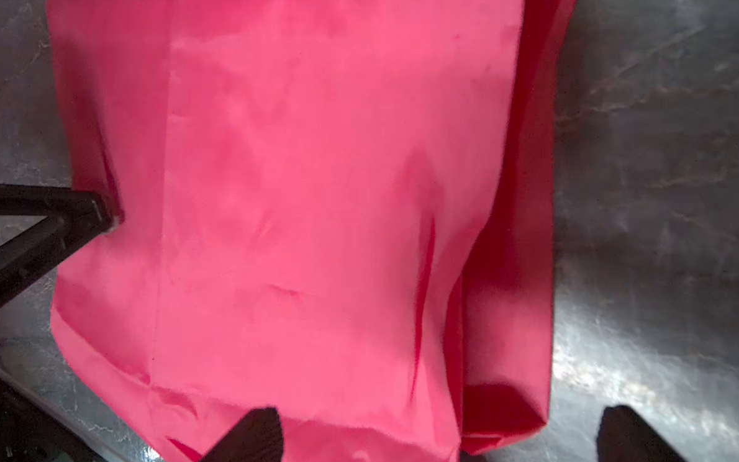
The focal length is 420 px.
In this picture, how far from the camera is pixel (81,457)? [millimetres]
333 mm
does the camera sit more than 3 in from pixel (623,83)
yes
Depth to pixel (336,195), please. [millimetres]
137 mm
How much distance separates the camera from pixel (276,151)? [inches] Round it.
6 in
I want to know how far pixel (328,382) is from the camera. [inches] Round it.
6 in
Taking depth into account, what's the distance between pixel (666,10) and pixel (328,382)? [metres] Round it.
0.16 m
